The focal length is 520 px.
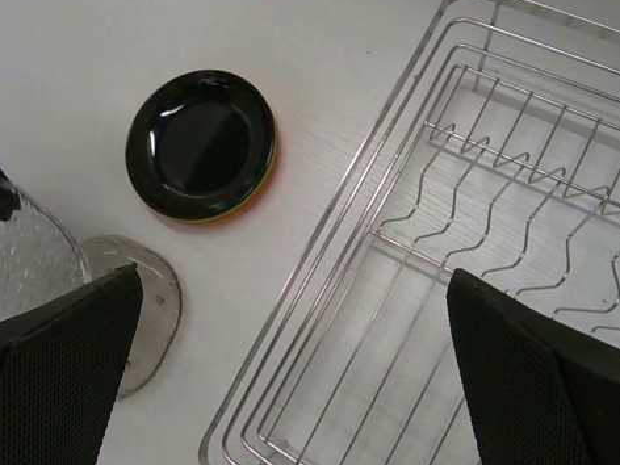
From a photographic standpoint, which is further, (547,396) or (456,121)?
(456,121)

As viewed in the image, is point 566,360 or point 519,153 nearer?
point 566,360

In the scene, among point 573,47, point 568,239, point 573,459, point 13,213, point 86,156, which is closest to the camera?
point 573,459

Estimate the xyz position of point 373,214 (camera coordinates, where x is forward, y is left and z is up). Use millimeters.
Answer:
(466, -58, 16)

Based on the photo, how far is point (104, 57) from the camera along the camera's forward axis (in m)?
0.567

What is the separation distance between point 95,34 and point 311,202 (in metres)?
0.327

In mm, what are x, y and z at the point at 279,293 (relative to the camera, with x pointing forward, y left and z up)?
(469, 28, -55)

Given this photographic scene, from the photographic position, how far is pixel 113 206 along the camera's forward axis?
0.523 metres

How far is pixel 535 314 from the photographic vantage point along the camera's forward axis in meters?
0.107

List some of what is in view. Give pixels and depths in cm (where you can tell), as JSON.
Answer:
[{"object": "glossy black plate", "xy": [202, 142], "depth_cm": 50.0}, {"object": "silver wire dish rack", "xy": [524, 269]}]

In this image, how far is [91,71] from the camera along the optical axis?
1.855 ft

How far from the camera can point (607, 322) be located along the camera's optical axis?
40.6 centimetres

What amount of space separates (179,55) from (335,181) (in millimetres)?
226

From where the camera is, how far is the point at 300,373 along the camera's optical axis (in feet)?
1.474

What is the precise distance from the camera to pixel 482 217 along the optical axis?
445mm

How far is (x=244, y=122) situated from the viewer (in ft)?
1.613

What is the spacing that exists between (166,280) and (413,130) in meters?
0.272

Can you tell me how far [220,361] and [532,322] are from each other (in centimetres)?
39.8
